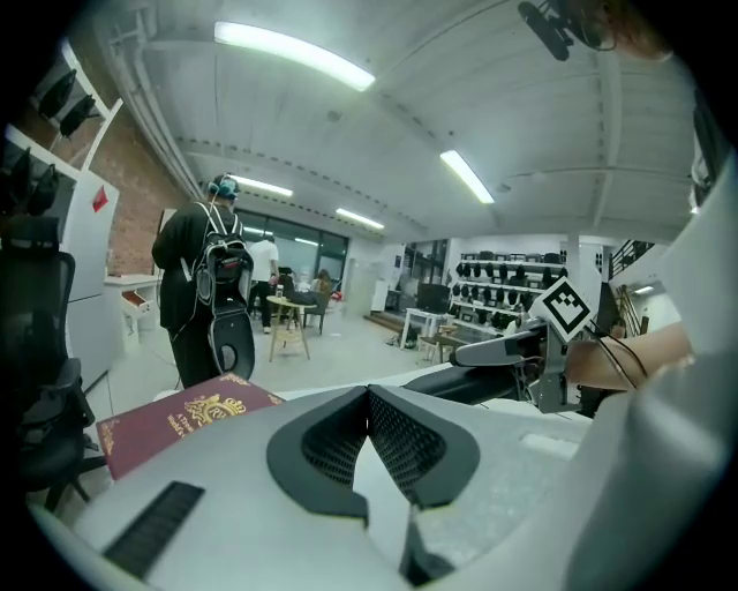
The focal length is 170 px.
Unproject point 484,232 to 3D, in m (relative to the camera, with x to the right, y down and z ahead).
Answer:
(2.664, -1.446, 3.438)

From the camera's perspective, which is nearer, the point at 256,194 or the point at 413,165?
the point at 413,165

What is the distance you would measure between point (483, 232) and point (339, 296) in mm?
4215

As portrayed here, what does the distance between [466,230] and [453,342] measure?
10.802 ft

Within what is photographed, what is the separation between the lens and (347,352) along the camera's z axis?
2639mm

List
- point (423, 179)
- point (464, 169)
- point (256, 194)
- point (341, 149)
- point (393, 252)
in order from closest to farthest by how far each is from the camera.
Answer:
1. point (464, 169)
2. point (341, 149)
3. point (423, 179)
4. point (256, 194)
5. point (393, 252)

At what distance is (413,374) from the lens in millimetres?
493

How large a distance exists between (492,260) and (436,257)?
1831 millimetres

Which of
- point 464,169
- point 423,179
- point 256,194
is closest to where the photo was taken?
point 464,169

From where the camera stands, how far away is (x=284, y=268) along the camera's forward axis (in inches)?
128.26

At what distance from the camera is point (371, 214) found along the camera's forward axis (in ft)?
12.796

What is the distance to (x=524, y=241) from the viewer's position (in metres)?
3.258

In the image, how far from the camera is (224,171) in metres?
2.488

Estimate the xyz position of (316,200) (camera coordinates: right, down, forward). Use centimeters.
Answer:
(-128.1, -234.4, 387.5)

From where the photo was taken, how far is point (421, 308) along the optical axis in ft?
9.737

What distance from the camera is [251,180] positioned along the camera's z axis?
2.421 meters

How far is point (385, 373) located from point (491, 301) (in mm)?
2355

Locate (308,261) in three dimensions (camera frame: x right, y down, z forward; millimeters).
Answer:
(-1791, -1015, 4970)

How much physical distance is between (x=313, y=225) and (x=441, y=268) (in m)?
3.823

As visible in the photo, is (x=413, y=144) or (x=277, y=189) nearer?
(x=413, y=144)

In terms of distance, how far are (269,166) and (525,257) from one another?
4.738 meters

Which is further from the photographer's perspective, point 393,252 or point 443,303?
point 393,252

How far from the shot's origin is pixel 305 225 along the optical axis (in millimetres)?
4737
